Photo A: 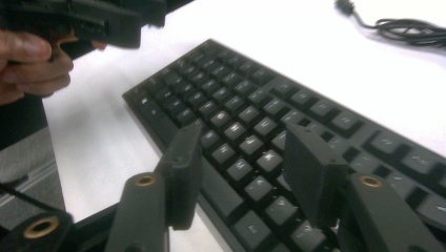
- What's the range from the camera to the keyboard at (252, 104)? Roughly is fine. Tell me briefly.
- Its depth is about 195 millimeters.
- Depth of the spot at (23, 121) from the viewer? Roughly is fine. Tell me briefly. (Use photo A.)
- Close to 1125 millimeters.
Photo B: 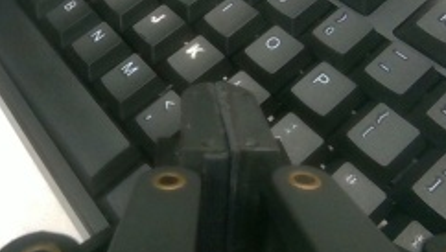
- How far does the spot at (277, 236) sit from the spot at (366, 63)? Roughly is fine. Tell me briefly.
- Roughly 65 millimeters.
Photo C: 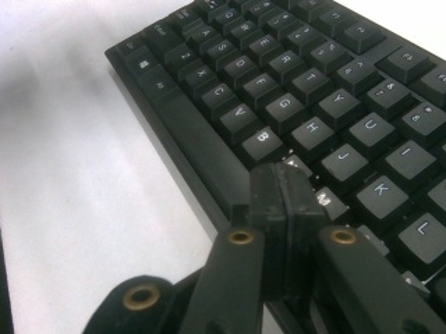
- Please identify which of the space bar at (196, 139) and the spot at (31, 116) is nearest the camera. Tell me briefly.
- The space bar at (196, 139) is nearer the lens.
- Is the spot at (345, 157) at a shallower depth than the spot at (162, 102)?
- Yes.
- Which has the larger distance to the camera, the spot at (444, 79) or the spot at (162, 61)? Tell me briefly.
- The spot at (162, 61) sits farther back.
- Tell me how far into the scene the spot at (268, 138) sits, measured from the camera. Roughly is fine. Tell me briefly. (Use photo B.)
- The camera is 79 millimeters from the spot at (268, 138).
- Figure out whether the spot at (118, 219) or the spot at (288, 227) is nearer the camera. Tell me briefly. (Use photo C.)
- I'd say the spot at (288, 227).
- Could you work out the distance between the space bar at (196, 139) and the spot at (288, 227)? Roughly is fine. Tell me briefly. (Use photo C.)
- Estimated: 76 millimeters.
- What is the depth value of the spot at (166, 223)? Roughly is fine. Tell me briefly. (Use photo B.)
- The camera is 59 millimeters from the spot at (166, 223).
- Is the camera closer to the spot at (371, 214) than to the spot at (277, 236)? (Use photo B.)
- No.
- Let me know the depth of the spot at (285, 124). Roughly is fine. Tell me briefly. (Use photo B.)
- Roughly 110 millimeters from the viewpoint.
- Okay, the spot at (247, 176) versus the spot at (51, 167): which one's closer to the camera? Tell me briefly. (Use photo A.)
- Looks like the spot at (247, 176).
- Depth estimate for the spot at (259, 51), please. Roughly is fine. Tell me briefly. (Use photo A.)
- The depth is 279 millimeters.
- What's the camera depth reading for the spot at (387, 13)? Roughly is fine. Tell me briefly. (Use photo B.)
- 127 millimeters from the camera.
